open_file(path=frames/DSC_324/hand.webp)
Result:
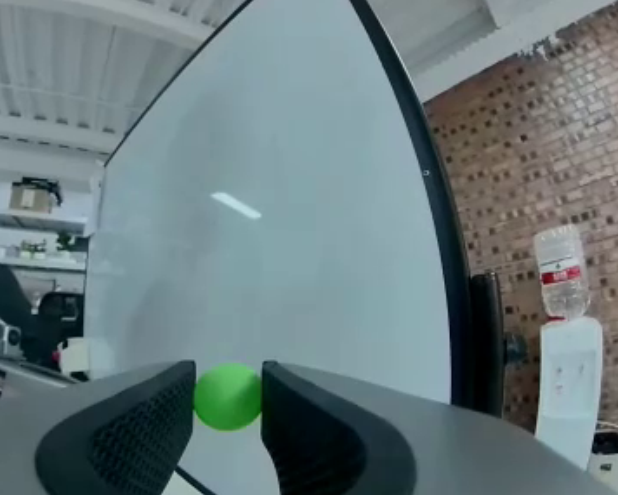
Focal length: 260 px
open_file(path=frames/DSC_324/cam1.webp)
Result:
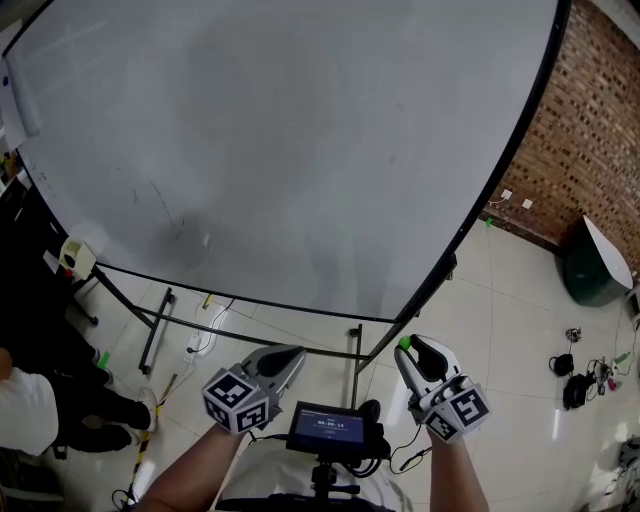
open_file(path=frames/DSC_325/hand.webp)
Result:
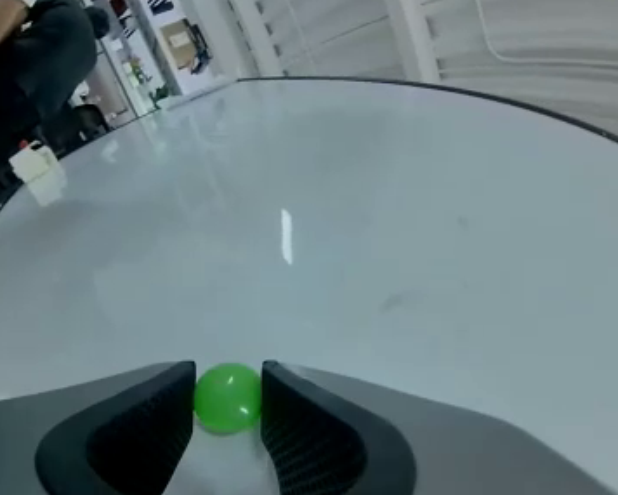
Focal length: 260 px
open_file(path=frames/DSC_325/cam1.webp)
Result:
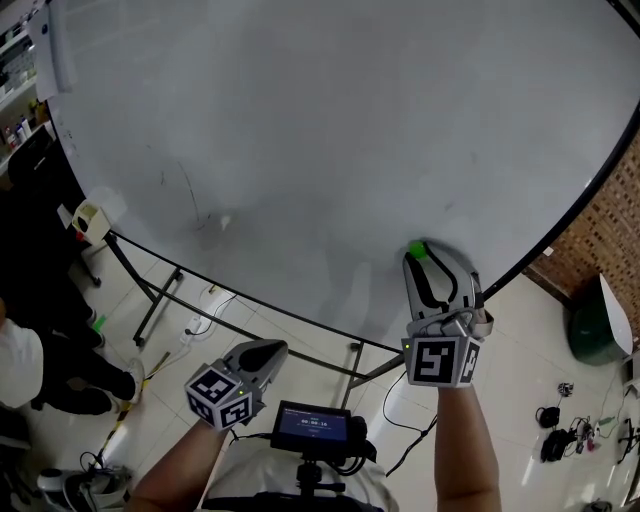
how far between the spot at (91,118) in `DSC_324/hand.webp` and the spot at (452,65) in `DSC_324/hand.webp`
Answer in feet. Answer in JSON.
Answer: {"result_ft": 11.4}
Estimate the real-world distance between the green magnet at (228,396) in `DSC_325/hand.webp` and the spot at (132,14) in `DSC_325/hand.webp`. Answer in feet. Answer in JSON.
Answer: {"result_ft": 11.0}
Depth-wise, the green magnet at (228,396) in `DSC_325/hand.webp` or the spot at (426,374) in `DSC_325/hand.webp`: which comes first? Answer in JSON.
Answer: {"result": "green magnet at (228,396) in `DSC_325/hand.webp`"}
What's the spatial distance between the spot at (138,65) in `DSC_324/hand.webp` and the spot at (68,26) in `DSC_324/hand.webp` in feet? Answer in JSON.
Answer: {"result_ft": 2.1}
